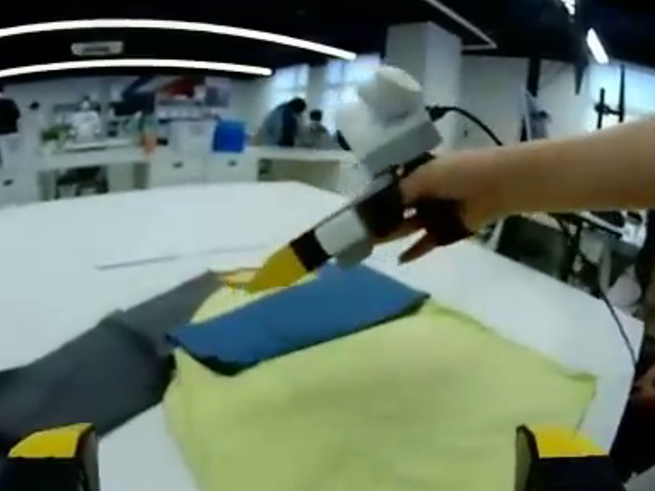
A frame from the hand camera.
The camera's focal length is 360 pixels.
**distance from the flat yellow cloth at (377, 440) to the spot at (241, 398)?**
It comes to 0.107 metres.

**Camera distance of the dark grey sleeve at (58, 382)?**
Looks like 0.217 metres.

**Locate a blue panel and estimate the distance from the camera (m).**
(299, 314), 0.384 metres

